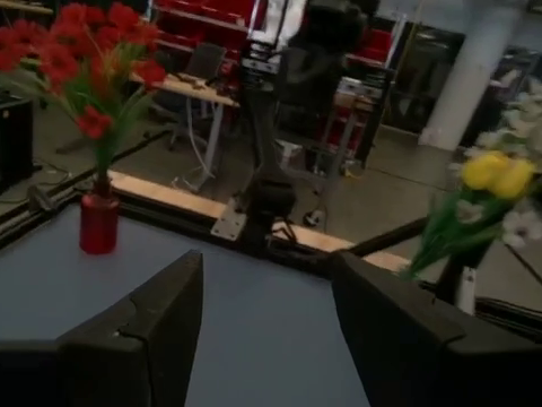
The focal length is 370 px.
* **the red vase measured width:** 6 centimetres
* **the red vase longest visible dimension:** 10 centimetres
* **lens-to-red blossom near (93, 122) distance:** 40 centimetres
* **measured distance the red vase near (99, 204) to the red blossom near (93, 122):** 20 centimetres
